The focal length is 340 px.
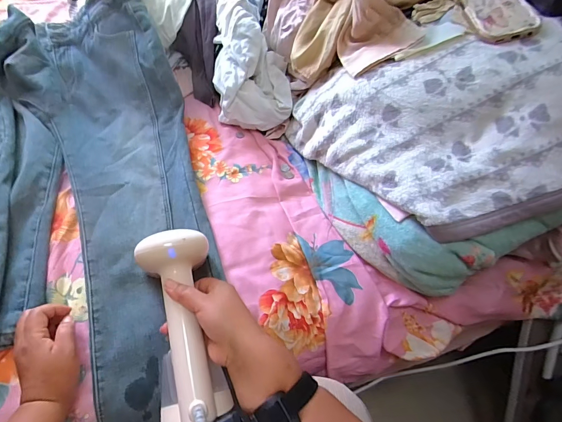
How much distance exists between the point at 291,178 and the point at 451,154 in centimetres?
27.3

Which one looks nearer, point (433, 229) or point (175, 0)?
point (433, 229)

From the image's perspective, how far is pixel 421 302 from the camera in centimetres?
53.6

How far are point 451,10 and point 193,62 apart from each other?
510mm

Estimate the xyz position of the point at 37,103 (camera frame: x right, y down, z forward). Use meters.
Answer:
(-0.479, -0.211, 0.635)

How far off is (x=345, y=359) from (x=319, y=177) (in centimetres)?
31.1

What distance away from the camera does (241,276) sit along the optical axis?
0.527 meters

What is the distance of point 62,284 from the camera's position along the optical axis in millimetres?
476

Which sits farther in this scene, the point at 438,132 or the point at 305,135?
the point at 305,135

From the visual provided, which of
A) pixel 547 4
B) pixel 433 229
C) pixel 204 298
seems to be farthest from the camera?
pixel 547 4

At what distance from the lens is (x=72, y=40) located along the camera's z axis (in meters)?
0.721

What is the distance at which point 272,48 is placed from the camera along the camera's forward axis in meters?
0.750

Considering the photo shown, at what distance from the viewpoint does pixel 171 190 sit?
597 millimetres

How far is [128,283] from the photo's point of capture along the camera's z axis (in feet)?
1.616

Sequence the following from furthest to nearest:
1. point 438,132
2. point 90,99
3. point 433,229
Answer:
point 90,99, point 438,132, point 433,229

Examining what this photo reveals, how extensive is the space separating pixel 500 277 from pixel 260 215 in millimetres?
409

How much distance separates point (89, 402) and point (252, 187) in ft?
1.322

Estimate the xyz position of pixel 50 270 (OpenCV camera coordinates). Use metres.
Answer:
(-0.341, 0.089, 0.477)

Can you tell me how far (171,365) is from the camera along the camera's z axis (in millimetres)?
389

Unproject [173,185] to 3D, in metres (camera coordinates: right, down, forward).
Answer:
(-0.196, -0.045, 0.603)

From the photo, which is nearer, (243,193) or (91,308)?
(91,308)

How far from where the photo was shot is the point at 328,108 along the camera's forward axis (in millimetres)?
616

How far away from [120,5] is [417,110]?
0.632 meters
